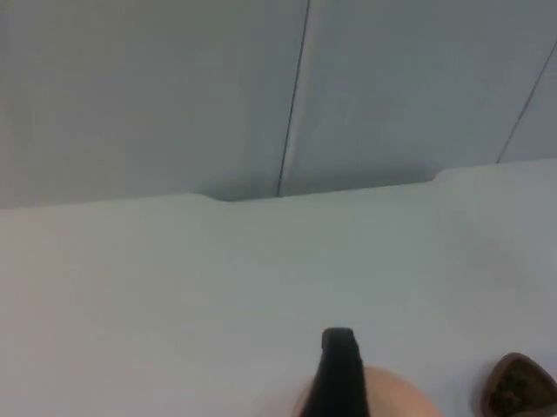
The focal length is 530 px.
Measured from the camera, the cup at pixel 518,387 is 576 millimetres away.
Measured from the camera, point 276,248 is 703 millimetres away.
Measured from the camera, point 240,76 is 650 millimetres away.
Measured from the camera, point 355,201 is 803 millimetres away.
Measured from the camera, point 8,356 is 533 millimetres away.
Measured from the camera, point 396,268 is 706 millimetres away.
